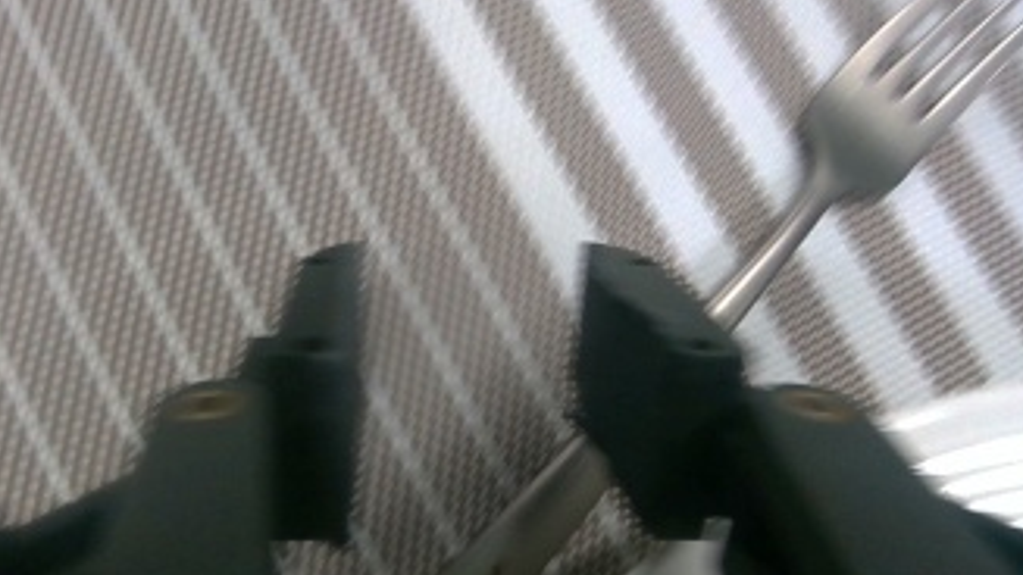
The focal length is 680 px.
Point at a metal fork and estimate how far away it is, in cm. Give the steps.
Pixel: (883, 110)
Endpoints: (824, 90), (906, 172)
Size in the image = sqrt((906 - 824)^2 + (172 - 90)^2) = 116 px
True size ≈ 2.3 cm
Distance = focal length * true size / size in the image = 680 * 2.3 / 116 = 13.5 cm
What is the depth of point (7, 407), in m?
0.11
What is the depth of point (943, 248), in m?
0.13
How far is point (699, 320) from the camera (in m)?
0.08
